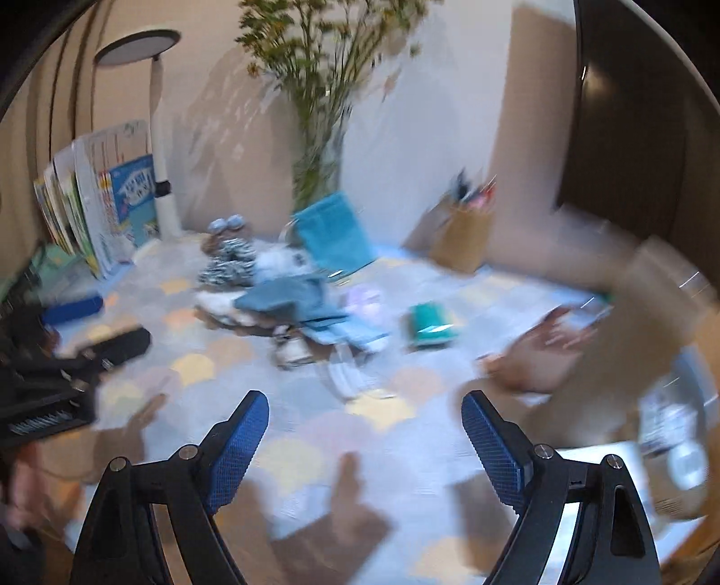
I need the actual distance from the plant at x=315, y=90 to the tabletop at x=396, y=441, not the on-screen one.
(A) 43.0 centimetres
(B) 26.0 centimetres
A
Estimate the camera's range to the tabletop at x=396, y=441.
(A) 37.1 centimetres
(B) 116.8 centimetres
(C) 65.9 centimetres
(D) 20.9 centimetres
D
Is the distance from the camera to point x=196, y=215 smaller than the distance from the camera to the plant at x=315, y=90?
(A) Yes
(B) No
B
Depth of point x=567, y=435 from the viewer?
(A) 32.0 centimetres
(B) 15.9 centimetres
B
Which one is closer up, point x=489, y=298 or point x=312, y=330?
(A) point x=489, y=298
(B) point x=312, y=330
B
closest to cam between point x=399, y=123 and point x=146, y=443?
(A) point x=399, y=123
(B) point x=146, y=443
B
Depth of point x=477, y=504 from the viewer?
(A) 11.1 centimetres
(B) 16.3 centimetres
B
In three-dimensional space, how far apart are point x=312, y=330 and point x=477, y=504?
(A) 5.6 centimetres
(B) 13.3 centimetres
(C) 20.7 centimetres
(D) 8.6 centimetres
C
